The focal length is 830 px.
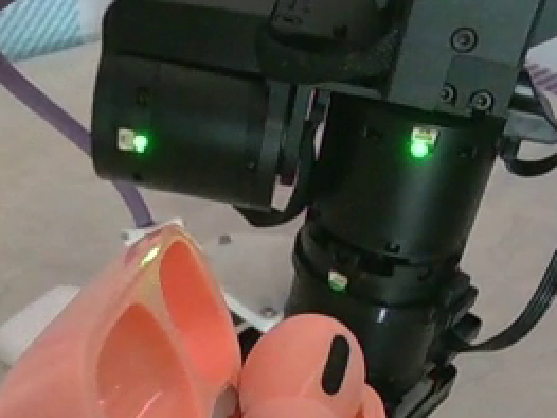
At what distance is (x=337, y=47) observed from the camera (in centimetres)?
23.8

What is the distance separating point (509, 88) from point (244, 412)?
153 mm

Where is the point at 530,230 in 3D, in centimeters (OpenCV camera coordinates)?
(17.5, 1.5, 57.8)

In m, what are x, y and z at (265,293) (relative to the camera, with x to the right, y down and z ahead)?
(-0.007, 0.049, 0.471)

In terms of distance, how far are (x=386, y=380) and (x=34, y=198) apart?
13.00 inches

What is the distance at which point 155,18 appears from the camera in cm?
24.9

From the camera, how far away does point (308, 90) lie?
250 millimetres

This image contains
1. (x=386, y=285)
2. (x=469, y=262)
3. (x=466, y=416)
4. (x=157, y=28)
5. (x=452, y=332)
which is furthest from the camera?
(x=469, y=262)

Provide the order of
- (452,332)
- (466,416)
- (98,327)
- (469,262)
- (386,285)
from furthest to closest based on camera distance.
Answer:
(469,262), (466,416), (452,332), (386,285), (98,327)

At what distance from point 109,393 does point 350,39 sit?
0.181m

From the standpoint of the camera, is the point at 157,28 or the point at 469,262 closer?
the point at 157,28

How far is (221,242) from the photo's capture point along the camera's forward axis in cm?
51.3

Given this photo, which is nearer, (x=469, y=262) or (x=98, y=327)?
(x=98, y=327)

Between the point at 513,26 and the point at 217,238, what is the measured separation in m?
0.331

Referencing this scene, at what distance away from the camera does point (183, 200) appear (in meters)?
0.562

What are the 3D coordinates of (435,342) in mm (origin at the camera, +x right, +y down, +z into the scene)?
(58, 49, 303)

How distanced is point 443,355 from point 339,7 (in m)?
0.138

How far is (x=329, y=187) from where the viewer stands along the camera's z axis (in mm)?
272

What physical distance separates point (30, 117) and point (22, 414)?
602mm

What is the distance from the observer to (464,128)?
0.801ft

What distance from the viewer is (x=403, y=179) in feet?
0.834

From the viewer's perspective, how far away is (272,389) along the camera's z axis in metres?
0.092

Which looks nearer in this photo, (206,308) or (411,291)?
(206,308)
